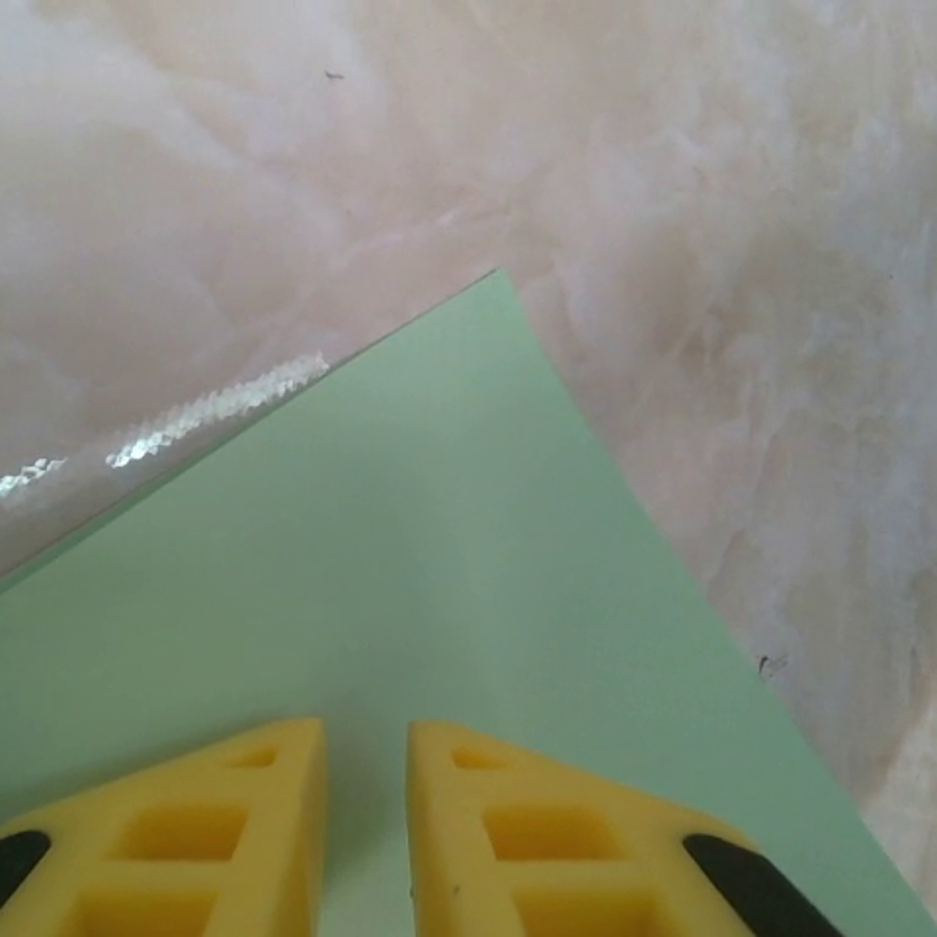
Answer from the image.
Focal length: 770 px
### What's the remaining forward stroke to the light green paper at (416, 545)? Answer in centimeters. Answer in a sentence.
Along the gripper's pointing direction, the light green paper at (416, 545) lies ahead of the fingertips by 2.1 cm.

